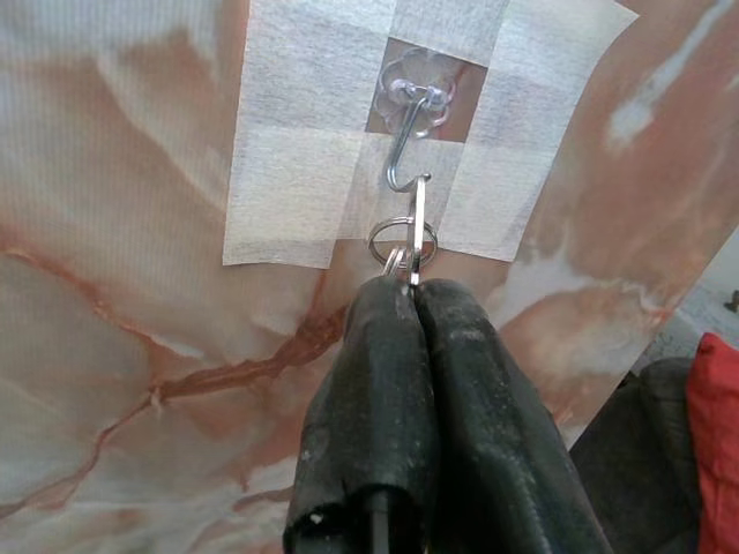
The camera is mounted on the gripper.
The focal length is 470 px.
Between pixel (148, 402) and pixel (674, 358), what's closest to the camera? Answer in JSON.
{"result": "pixel (148, 402)"}
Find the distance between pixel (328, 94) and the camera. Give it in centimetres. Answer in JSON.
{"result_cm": 13.0}
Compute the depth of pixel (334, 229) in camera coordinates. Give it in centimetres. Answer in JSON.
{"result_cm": 15.6}
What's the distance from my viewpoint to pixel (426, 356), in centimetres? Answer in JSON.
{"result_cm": 7.0}
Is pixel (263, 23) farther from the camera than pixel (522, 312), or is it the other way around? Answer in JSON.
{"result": "pixel (522, 312)"}
